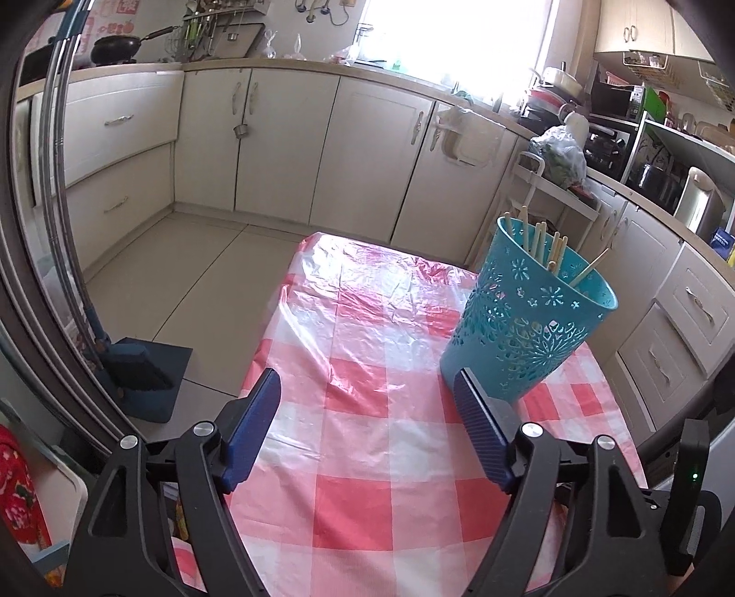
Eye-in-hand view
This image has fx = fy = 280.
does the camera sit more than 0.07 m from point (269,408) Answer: Yes
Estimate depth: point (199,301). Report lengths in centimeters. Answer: 81.4 cm from the camera.
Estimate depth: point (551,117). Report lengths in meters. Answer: Looks like 0.968 m.
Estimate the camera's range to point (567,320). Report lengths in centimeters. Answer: Around 16.0 cm.
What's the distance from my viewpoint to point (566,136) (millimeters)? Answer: About 668 mm.
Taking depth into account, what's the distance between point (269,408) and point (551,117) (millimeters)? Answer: About 1613 mm.
